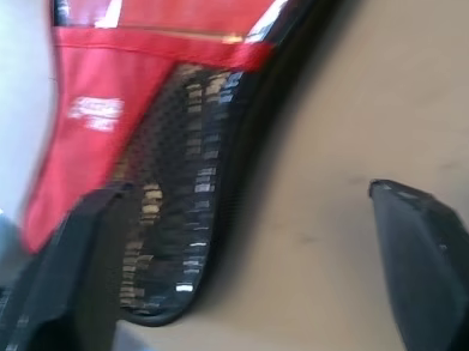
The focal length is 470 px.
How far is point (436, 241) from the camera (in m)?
0.09
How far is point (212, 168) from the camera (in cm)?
19.7
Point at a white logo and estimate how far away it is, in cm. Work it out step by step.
Pixel: (102, 113)
Edge pixels: (94, 128), (95, 98)
Size in the image = √((95 - 94)² + (128 - 98)²) = 30 px
Real size ≈ 1.5 cm
Depth = focal length · real size / size in the image = 470 · 1.5 / 30 = 23.5 cm
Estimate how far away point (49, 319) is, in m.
0.07
